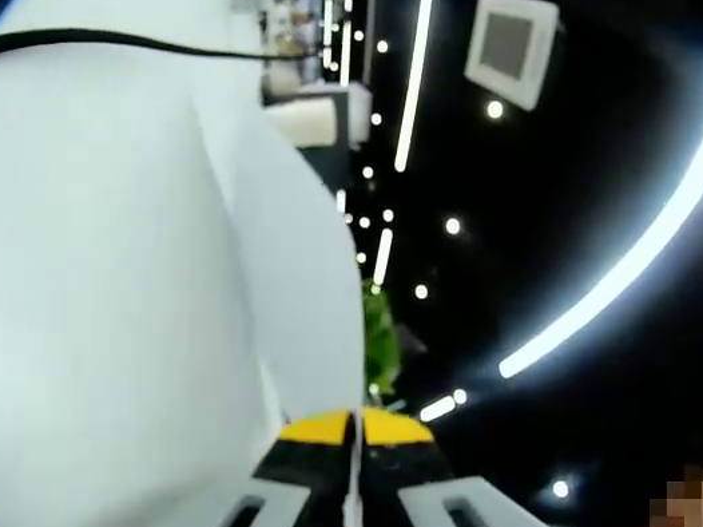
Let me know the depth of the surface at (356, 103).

5.06 m

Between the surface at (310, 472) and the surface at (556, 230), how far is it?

2.69 m

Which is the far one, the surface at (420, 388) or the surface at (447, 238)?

the surface at (420, 388)

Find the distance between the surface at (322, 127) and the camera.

0.38 m

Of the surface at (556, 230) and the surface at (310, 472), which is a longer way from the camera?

the surface at (556, 230)

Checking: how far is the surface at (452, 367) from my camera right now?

3.94 m

